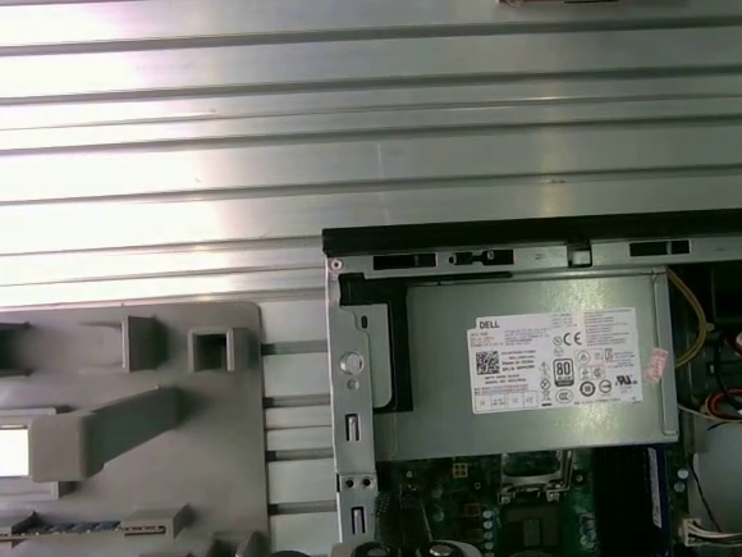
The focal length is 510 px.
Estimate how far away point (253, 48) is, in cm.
39.1
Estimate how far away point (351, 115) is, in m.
0.390
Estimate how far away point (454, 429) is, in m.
0.225
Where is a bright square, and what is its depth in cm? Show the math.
Location: (10, 451)
Edge pixels: (11, 425), (11, 476)
Apparent size = 476 − 425 = 51 px
Real size ≈ 3.6 cm
Distance = focal length × real size / apparent size = 510 × 3.6 / 51 = 36.0 cm
